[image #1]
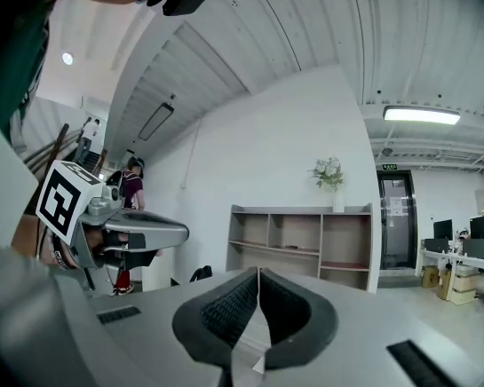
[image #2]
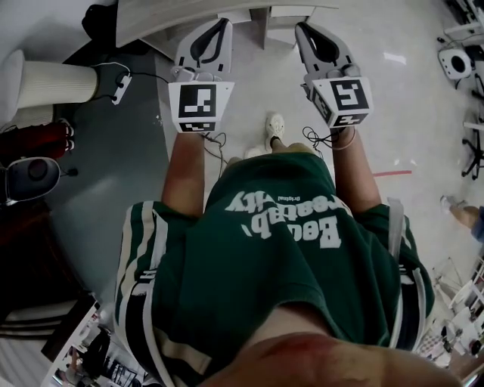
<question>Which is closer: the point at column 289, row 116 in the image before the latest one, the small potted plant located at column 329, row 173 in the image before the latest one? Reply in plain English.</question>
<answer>Looks like the small potted plant located at column 329, row 173 in the image before the latest one.</answer>
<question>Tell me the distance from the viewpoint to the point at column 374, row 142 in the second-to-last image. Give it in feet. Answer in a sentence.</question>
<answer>It's about 6 feet away.</answer>
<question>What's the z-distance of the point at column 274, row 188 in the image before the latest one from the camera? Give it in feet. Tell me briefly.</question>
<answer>Estimated at 3 feet.</answer>
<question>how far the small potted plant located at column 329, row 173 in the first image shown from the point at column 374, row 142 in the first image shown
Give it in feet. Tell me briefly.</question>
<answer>Around 8 feet.</answer>
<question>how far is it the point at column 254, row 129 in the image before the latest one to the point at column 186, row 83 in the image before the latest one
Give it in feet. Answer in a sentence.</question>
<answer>I get 5 feet.</answer>
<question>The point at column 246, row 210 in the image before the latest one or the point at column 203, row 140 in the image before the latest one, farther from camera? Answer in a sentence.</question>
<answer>The point at column 203, row 140 in the image before the latest one is farther.</answer>
